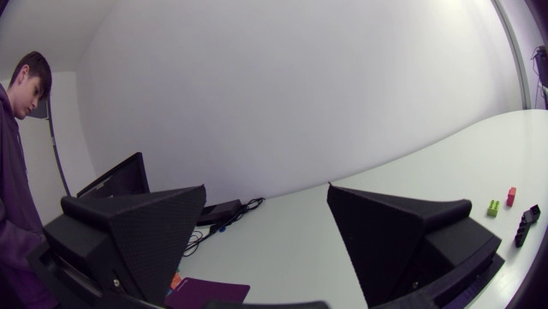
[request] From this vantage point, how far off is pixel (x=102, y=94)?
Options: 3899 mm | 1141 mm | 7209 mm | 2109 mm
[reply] 1141 mm
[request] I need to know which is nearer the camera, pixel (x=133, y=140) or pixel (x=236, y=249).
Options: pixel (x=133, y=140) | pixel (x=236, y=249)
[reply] pixel (x=236, y=249)
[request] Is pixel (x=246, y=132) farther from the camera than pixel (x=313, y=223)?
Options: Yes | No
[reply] Yes
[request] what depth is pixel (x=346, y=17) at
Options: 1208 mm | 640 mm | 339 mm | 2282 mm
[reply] 640 mm
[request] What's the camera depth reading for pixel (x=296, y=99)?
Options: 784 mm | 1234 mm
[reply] 784 mm
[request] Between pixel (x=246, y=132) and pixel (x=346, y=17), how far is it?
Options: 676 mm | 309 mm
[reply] 676 mm
